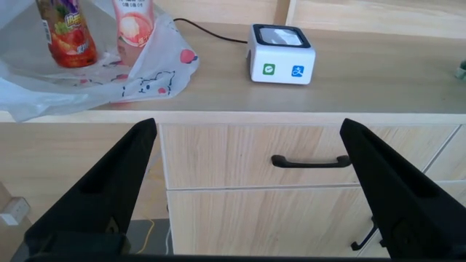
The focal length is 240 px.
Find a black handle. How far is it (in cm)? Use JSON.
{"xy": [280, 162], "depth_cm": 36.4}
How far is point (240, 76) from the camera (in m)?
0.408
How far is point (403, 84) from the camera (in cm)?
43.6
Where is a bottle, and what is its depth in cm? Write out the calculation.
Position in the image: (133, 11)
Edge pixels: (118, 33), (153, 29)
Span in pixels = √((153 - 118)² + (33 - 29)²) = 35 px
True span ≈ 5.2 cm
Depth = focal length × true span / span in pixels = 240 × 5.2 / 35 = 35.7 cm
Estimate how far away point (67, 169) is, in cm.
97.7
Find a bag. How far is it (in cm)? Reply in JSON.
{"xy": [46, 89], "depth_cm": 22.1}
